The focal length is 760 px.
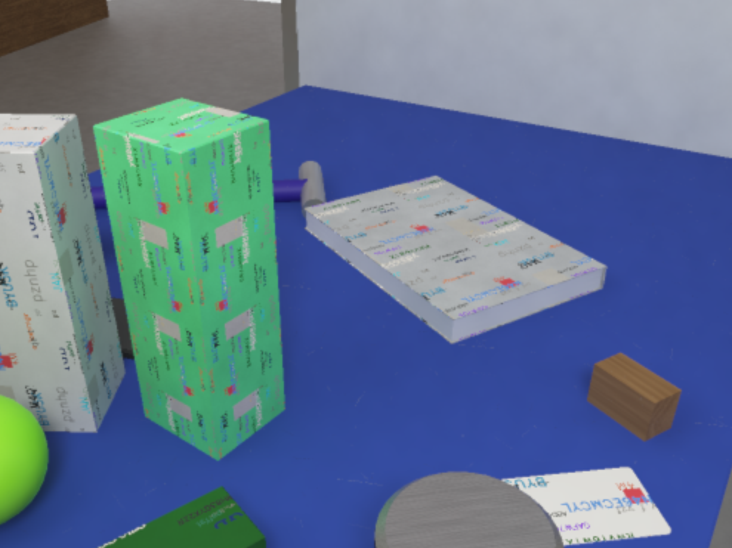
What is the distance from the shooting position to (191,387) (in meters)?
0.465

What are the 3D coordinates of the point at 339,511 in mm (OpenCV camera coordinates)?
(-16, 142, 447)

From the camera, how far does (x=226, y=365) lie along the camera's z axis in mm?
460

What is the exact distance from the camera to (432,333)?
61.7cm

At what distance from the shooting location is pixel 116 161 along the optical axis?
1.368ft

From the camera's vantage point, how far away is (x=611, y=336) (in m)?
0.616

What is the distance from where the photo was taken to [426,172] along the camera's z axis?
0.923m

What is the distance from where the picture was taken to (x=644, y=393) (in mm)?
500

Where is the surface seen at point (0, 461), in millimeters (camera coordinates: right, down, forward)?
(-199, 102, 399)

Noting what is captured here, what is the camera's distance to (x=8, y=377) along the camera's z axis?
481 millimetres

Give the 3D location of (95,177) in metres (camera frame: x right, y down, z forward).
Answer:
(-0.327, -0.116, 0.901)

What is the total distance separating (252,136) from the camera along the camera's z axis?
41.9 cm
